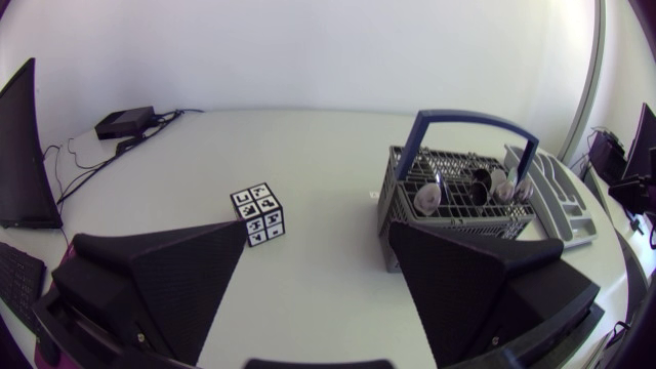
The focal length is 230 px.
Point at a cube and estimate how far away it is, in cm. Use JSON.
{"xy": [258, 208], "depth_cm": 30.4}
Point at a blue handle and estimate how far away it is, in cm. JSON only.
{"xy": [441, 116], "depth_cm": 21.8}
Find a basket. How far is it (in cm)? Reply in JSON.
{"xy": [495, 219], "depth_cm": 21.8}
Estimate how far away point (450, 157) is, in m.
0.331
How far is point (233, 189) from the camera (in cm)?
41.7
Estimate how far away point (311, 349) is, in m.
0.208
